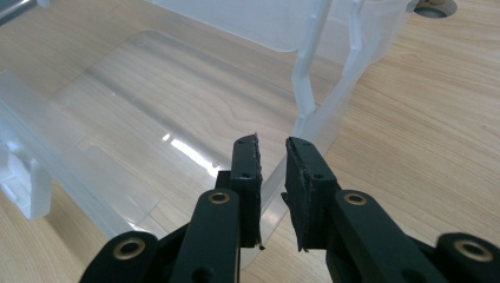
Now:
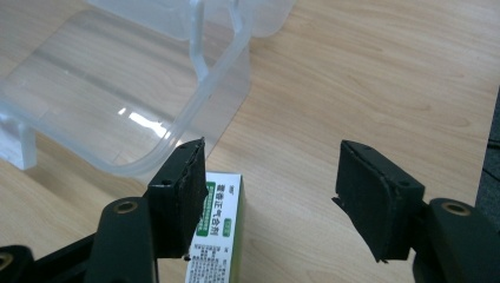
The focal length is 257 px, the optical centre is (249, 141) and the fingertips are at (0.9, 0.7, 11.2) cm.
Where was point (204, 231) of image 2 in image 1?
out of view
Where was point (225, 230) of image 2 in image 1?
out of view
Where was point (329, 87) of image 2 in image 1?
[453, 140]
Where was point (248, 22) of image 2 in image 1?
[370, 37]
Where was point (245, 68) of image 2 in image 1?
[346, 103]
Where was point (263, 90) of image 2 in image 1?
[354, 135]
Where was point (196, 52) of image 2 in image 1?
[303, 72]
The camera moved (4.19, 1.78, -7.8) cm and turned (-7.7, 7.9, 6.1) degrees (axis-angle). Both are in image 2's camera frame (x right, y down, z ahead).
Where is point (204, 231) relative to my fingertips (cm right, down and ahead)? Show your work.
In image 1: out of view, so can't triangulate
Estimated depth ≈ 16.4 cm
Right of the camera = (x - centre x) · depth / focal length = (204 - 249) · 16.4 / 257 = -2.9 cm
Down from the camera = (y - centre y) · depth / focal length = (231 - 141) · 16.4 / 257 = 5.7 cm
From the fingertips = (right, down, depth) - fingertips = (-2.9, 5.7, 16.4) - (0.9, 0.7, 11.2) = (-3.8, 5.0, 5.2) cm
If I closed now, would that point be between the fingertips? no
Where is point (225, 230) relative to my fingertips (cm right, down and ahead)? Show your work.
In image 1: out of view, so can't triangulate
Estimated depth ≈ 16.4 cm
Right of the camera = (x - centre x) · depth / focal length = (225 - 249) · 16.4 / 257 = -1.5 cm
Down from the camera = (y - centre y) · depth / focal length = (230 - 141) · 16.4 / 257 = 5.7 cm
From the fingertips = (right, down, depth) - fingertips = (-1.5, 5.7, 16.4) - (0.9, 0.7, 11.2) = (-2.4, 5.0, 5.2) cm
If I closed now, would that point be between the fingertips? no
